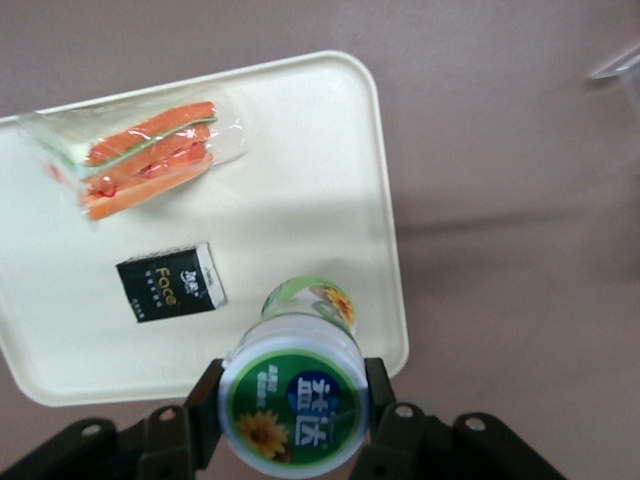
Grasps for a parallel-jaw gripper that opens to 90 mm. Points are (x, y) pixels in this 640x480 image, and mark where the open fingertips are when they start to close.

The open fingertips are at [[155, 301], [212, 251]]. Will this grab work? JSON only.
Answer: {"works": false, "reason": "finger_hits_object"}

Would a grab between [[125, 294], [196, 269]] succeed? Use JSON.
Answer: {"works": false, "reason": "finger_hits_object"}

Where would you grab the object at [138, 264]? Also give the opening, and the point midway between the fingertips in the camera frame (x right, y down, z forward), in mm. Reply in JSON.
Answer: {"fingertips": [[163, 237], [190, 317]], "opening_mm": 75, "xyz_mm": [-126, 32, 329]}

